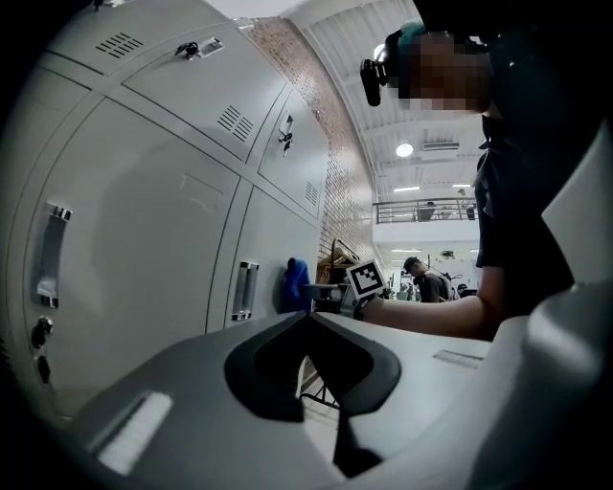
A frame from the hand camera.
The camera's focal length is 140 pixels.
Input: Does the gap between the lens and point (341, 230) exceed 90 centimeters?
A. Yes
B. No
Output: A
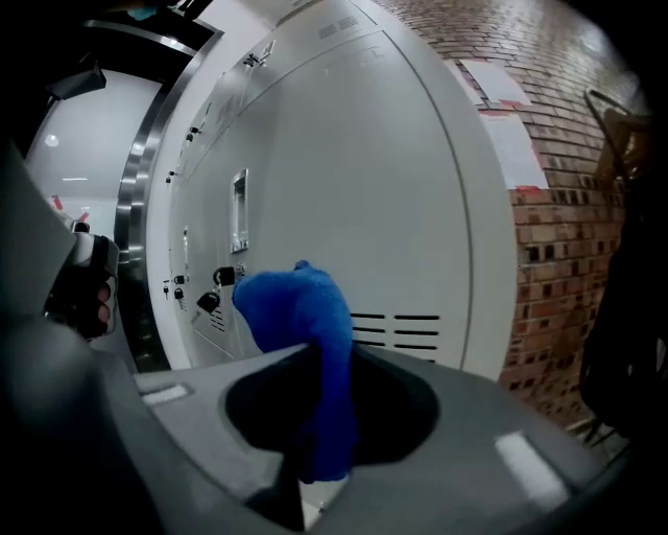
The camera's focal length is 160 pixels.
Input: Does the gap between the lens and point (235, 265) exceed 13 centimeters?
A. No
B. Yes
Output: B
